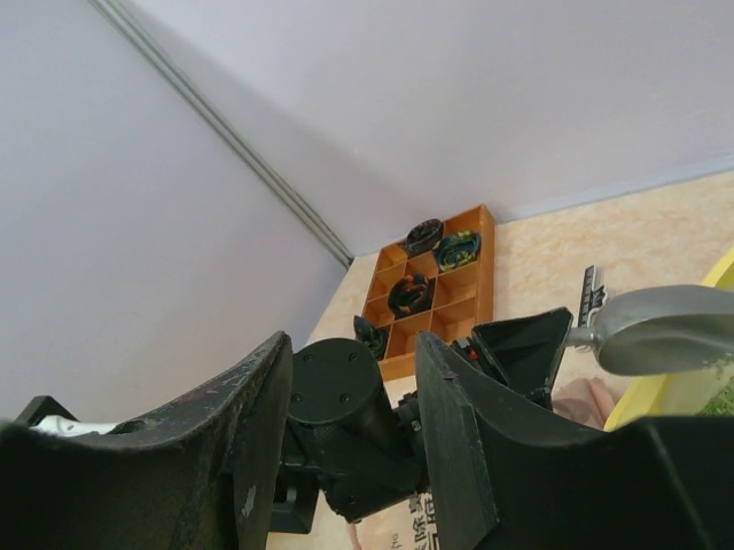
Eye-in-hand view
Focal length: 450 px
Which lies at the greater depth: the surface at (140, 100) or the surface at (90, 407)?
The surface at (140, 100) is deeper.

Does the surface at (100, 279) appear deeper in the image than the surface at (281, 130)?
No

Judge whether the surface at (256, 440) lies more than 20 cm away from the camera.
No

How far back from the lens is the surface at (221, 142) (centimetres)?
Depth: 105.5 cm.

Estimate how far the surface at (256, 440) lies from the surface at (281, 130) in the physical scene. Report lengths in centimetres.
Somewhere around 99.6 cm.

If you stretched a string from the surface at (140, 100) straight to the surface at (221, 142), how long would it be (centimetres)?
Just about 18.8 cm.

